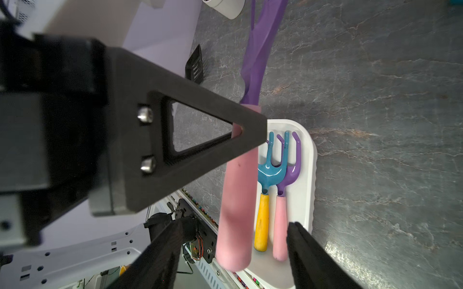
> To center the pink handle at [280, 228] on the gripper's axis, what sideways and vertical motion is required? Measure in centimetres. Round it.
8 centimetres to the right; 17 centimetres down.
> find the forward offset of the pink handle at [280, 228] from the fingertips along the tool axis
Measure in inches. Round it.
5 inches.
